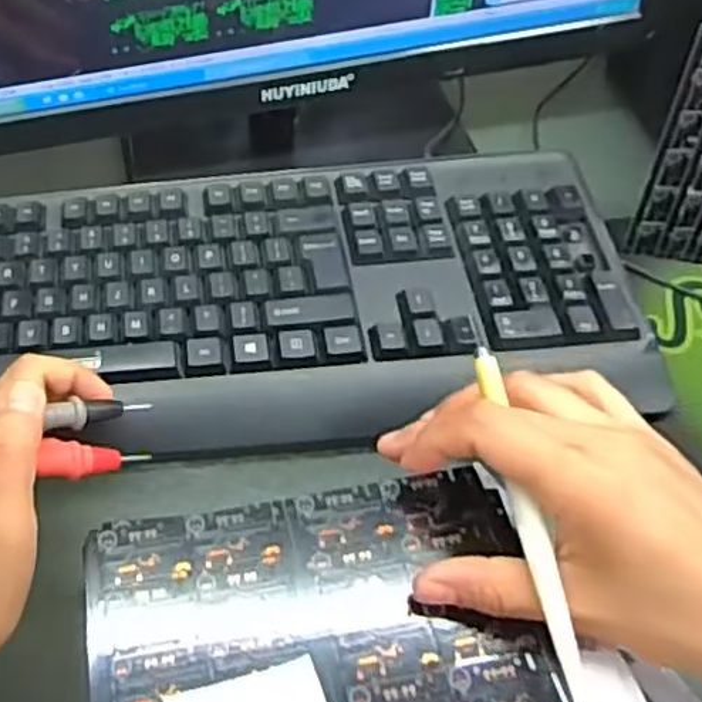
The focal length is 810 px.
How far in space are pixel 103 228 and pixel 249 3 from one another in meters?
0.152

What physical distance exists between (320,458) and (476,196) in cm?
17.7

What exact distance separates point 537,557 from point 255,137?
33.5 cm

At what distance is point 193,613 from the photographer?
1.107 ft

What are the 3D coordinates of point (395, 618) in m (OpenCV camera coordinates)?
(0.011, 0.098, 0.349)

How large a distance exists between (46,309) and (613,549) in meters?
0.281

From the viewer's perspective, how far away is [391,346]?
0.444 m

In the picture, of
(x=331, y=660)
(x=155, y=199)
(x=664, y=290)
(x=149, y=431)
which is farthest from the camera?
(x=664, y=290)

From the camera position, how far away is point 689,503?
336 millimetres

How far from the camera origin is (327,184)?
48.1 cm

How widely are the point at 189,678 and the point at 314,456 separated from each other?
0.141 m

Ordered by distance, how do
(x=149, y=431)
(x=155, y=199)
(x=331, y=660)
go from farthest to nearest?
(x=155, y=199) > (x=149, y=431) > (x=331, y=660)

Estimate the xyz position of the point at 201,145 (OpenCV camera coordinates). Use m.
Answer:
(-0.101, -0.138, 0.528)

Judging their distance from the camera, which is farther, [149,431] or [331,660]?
[149,431]

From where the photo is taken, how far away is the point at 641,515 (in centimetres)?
32.3

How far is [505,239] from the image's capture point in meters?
0.481

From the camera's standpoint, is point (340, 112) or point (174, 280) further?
point (340, 112)

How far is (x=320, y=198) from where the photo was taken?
18.79 inches

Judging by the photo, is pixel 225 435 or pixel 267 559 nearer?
pixel 267 559

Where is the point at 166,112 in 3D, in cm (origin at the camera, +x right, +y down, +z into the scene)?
(-12.1, -15.6, 50.8)

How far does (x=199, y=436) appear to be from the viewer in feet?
1.389

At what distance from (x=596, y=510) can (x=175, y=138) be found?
341mm

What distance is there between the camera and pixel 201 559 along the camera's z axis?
0.349 m
